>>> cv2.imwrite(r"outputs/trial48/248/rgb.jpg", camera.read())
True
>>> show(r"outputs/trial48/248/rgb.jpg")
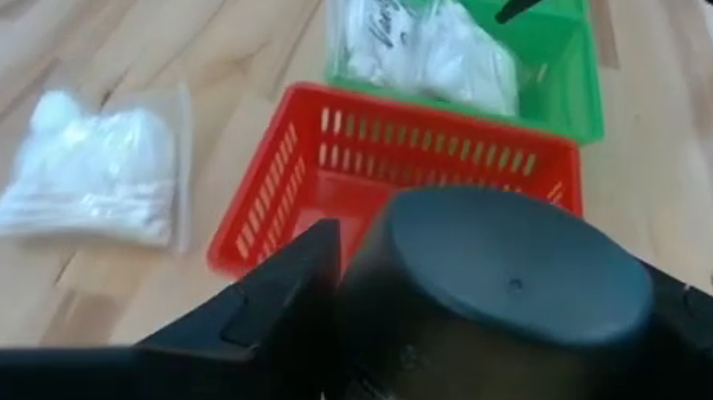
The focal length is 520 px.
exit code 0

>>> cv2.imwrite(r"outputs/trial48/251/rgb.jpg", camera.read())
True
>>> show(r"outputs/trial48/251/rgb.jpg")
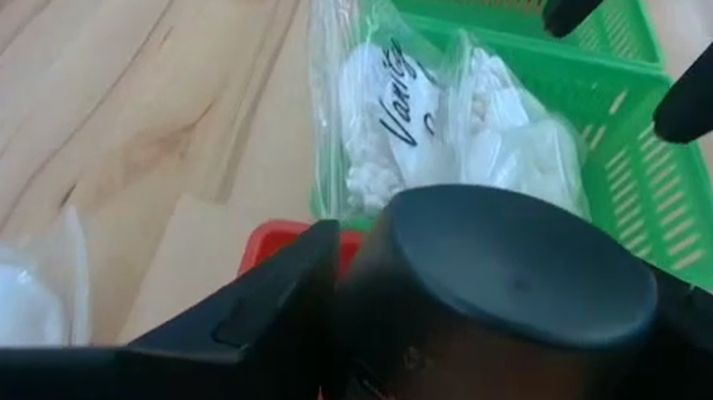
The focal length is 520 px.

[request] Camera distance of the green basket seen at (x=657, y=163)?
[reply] 9.2 inches
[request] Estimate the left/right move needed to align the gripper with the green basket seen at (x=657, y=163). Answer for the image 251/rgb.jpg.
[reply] 4.1 inches right
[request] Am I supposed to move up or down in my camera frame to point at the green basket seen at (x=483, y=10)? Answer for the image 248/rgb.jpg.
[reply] up
